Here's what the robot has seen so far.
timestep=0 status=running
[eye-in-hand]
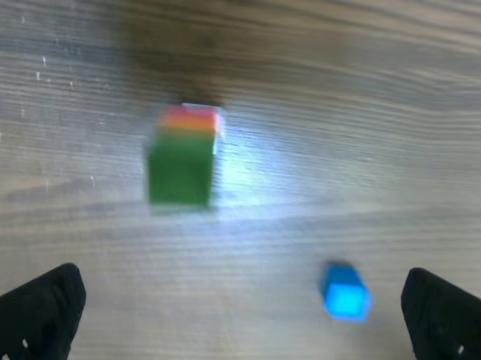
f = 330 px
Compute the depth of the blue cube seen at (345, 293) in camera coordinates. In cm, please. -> It's about 24.2cm away.
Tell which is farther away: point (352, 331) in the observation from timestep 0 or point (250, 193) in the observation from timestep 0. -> Point (352, 331) in the observation from timestep 0 is more distant.
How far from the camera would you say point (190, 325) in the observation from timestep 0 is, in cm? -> 28.6cm or so.
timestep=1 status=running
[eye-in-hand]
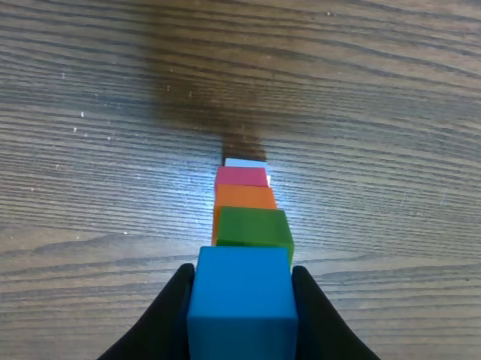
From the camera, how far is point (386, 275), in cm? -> 23.3cm, roughly.
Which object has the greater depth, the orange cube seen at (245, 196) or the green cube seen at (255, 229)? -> The orange cube is deeper.
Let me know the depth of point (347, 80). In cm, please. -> About 18.8cm.
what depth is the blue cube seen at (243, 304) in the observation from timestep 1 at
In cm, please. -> Somewhere near 7.6cm.
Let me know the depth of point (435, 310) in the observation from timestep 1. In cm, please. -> It's roughly 24.4cm from the lens.
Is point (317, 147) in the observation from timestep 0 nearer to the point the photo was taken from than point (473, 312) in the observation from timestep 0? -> nope
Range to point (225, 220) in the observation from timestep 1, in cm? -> Approximately 12.2cm.
